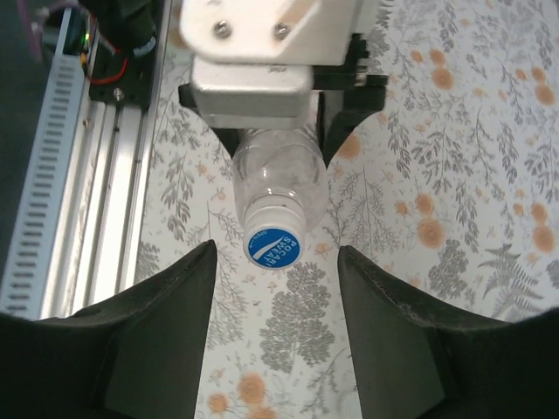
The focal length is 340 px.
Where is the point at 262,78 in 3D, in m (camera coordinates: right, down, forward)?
(-0.006, -0.045, 0.117)

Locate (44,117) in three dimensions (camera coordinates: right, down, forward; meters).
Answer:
(-0.282, -0.108, 0.405)

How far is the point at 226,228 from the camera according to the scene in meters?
0.419

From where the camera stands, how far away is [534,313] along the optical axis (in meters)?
0.480

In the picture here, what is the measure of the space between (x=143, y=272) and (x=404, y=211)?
0.346 metres

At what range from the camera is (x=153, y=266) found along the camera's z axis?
1.279 feet

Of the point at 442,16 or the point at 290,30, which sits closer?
the point at 290,30

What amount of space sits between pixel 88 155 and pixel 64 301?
0.168 metres

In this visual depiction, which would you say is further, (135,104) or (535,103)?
(535,103)

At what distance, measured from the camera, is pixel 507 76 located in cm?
58.7

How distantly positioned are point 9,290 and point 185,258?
0.346 metres

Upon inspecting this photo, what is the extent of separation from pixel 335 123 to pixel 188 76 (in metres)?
0.323

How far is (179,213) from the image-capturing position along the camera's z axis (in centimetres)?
41.1

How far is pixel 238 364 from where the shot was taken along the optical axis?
0.383m

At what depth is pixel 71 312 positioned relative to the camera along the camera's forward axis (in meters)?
0.361

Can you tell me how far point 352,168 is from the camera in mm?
476

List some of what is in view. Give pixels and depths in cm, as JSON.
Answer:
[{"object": "white cap", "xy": [273, 245], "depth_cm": 16.3}]

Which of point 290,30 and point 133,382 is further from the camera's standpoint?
point 290,30
